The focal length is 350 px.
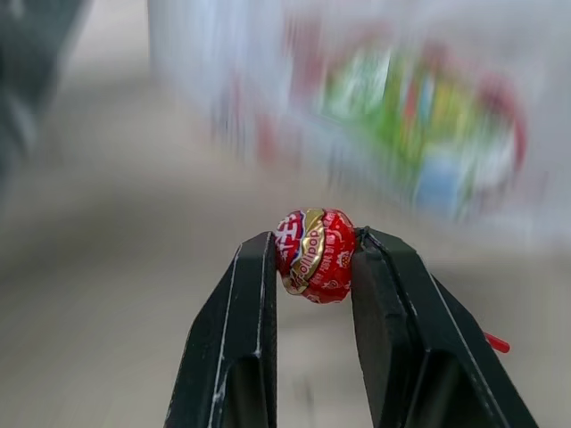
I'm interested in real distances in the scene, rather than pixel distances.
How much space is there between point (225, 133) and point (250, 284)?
16.6 cm

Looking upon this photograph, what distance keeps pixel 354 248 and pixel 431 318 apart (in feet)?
0.109

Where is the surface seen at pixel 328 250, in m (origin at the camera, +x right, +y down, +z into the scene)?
(0.012, 0.009, 0.090)

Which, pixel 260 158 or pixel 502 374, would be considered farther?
pixel 260 158

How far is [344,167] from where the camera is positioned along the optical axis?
0.642 ft

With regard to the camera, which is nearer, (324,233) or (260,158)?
(324,233)

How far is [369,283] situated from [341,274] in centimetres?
1.8

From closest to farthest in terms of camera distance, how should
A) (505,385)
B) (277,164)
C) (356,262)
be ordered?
(505,385), (356,262), (277,164)

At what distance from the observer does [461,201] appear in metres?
0.175

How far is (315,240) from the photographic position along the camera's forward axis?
92mm

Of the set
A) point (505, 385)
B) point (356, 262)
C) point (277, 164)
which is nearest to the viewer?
point (505, 385)

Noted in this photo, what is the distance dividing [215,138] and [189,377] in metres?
0.181

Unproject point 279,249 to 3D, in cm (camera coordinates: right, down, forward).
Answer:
(0.0, 1.0, 9.5)

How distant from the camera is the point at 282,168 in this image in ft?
0.662

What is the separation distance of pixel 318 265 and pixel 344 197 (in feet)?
0.334

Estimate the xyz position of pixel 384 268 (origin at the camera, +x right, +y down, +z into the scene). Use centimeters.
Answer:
(2.2, 1.2, 7.4)

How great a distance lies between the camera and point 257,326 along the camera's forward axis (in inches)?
2.43

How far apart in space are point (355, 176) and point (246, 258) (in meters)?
0.127

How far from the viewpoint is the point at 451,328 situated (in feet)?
0.199

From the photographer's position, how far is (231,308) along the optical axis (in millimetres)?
66

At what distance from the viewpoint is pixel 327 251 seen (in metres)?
0.090

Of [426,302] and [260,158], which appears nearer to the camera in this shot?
[426,302]

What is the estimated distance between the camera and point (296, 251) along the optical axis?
0.302ft
